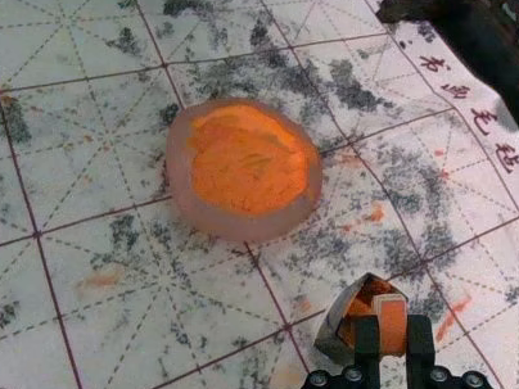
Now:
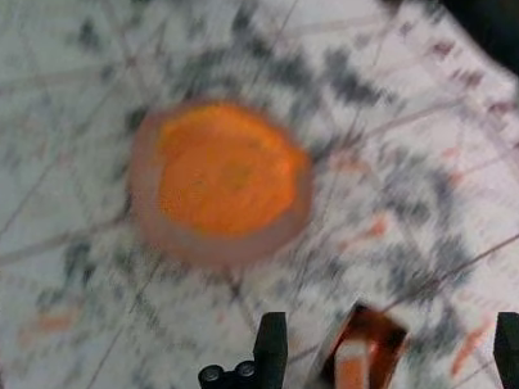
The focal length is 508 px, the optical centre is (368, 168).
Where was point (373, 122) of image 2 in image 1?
[373, 125]
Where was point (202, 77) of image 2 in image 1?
[225, 81]
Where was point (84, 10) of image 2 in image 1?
[122, 21]
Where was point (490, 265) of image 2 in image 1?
[472, 250]
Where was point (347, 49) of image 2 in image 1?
[350, 61]
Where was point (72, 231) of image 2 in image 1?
[117, 207]
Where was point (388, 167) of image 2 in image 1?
[386, 163]
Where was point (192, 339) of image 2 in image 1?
[219, 299]
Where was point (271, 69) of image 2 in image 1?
[284, 77]
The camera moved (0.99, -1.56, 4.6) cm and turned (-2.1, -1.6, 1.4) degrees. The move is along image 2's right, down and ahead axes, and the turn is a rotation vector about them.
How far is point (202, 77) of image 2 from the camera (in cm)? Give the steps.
Same point in image 1: (225, 81)
Lens distortion: small
Without the rotation = (225, 81) rotated by (2.1, 1.6, -1.4) degrees = (237, 66)
Disparity in x = 237 − 202 = 35 px
Pixels from centre = 237 − 368 = -131 px
Depth = (focal length × move right − pixels from centre × move ahead) / disparity = (508 × 0.99 − (-131) × 4.6) / 35 = (502.92 − (-602.6)) / 35 = 1105.52 / 35 = 31.6 cm
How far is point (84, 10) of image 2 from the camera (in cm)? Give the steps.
Same point in image 1: (122, 21)
Lens distortion: small
Without the rotation = (122, 21) rotated by (2.1, 1.6, -1.4) degrees = (133, 9)
Disparity in x = 133 − 84 = 49 px
Pixels from centre = 133 − 368 = -235 px
Depth = (focal length × move right − pixels from centre × move ahead) / disparity = (508 × 0.99 − (-235) × 4.6) / 49 = (502.92 − (-1081)) / 49 = 1583.92 / 49 = 32.3 cm
